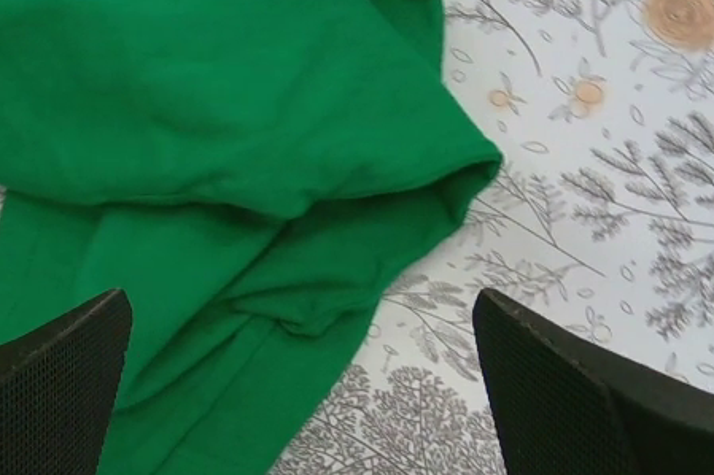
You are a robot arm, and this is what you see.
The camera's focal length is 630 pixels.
[INFO] jaw tip to the cloth at (x=218, y=126) distance (mm): 103
